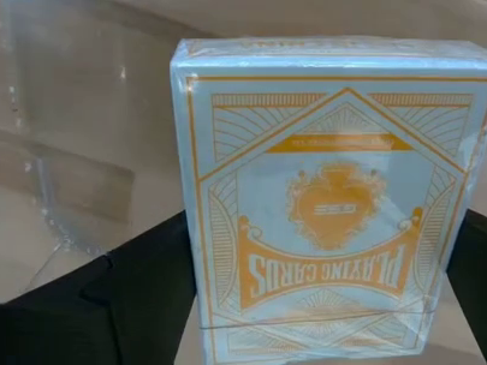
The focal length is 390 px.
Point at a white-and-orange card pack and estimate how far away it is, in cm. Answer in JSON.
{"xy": [334, 126], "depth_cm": 7.7}
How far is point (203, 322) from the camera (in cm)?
9.9
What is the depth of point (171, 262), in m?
0.082
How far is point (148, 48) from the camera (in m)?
0.107
